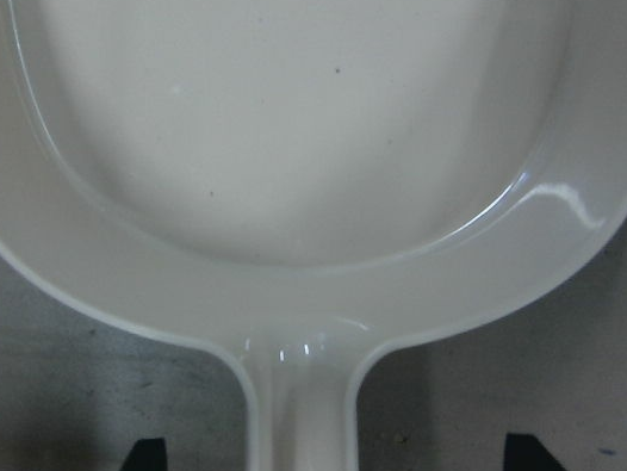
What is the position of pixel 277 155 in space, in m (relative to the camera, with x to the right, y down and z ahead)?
(-0.014, -0.030, 0.208)

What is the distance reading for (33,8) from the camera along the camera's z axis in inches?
7.82

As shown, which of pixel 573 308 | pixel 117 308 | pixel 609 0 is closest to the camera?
pixel 117 308

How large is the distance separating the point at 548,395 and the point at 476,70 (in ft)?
0.42

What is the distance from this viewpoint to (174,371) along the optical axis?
215 millimetres

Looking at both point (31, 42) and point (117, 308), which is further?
point (31, 42)

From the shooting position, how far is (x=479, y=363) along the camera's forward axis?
21.9cm

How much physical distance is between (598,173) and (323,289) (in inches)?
3.79

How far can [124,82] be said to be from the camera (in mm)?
203

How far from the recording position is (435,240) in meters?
0.21

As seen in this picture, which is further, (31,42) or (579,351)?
(579,351)

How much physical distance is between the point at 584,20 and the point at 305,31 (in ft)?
0.33

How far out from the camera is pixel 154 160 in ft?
0.68

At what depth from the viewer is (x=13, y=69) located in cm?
19.9

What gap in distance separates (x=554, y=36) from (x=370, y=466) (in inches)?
7.05

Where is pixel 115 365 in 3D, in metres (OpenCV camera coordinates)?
(-0.078, 0.051, 0.214)

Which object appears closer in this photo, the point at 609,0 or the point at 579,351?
the point at 609,0

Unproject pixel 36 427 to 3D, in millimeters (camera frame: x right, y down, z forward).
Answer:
(-111, 77, 215)

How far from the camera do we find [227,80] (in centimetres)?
20.5

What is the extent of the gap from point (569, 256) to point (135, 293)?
0.13 metres

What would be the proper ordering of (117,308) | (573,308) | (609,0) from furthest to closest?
(573,308)
(609,0)
(117,308)

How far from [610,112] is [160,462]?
169 millimetres

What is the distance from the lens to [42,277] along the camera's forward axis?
15.6cm
